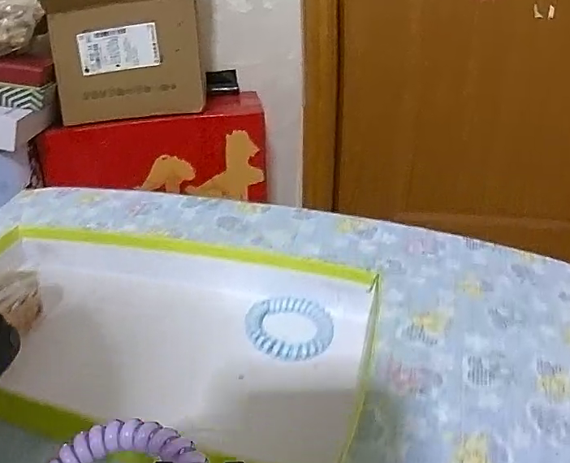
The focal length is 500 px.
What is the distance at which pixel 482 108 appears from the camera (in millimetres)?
983

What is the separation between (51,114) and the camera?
2.608 ft

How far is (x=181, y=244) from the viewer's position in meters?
0.331

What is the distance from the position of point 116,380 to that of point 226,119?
2.086ft

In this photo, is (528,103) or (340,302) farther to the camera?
(528,103)

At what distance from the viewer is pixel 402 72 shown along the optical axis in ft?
3.080

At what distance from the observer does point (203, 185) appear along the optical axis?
88.1 centimetres

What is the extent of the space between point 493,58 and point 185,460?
103.0 cm

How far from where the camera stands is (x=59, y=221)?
43.3 centimetres

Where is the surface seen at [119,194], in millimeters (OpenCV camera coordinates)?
(-161, -41, 479)

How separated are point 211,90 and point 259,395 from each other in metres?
0.785

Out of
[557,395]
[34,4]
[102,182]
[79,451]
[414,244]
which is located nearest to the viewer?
[79,451]

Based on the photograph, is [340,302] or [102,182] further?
[102,182]

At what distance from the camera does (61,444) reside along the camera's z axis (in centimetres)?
21.3

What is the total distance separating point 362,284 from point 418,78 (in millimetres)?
761

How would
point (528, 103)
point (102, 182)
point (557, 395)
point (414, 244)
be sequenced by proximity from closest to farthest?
point (557, 395) < point (414, 244) < point (102, 182) < point (528, 103)

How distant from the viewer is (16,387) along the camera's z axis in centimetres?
24.4

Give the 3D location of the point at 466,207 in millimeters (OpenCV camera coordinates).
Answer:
(413, -70, 1093)

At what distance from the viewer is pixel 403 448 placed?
226 millimetres

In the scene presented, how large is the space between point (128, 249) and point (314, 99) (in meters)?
0.713

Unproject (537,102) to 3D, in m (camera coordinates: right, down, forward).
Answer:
(0.557, -0.309, 0.982)

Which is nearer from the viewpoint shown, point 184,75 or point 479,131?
point 184,75

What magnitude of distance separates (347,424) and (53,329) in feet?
0.639
